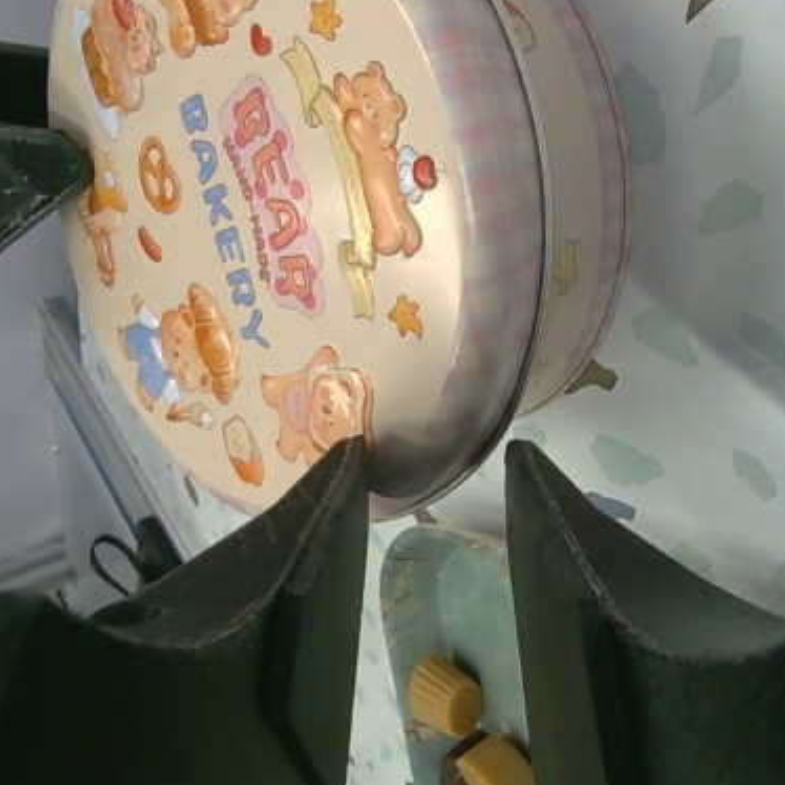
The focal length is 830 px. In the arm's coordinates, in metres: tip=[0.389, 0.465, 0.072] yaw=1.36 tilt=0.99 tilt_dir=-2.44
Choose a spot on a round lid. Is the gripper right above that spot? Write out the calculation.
Round lid: at (307, 231)
Going straight down, the gripper lands at: (439, 458)
Offset right in the picture ≈ -0.021 m
Offset up in the picture ≈ 0.040 m
Picture right, in the arm's axes = (cos(yaw), sin(yaw)) = (cos(1.36), sin(1.36)) = (0.209, 0.978)
Picture up, in the arm's axes = (-sin(yaw), cos(yaw)) = (-0.978, 0.209)
Move = offset right × picture right + offset up × picture up = -0.021 × (0.209, 0.978) + 0.040 × (-0.978, 0.209) = (-0.044, -0.012) m
Goal = tip + move = (0.389, 0.465) + (-0.044, -0.012) = (0.345, 0.453) m
Distance to move = √((-0.044)² + (-0.012)²) = 0.046 m
Lined up (within 0.02 m)? 0.046 ≥ 0.02, so no
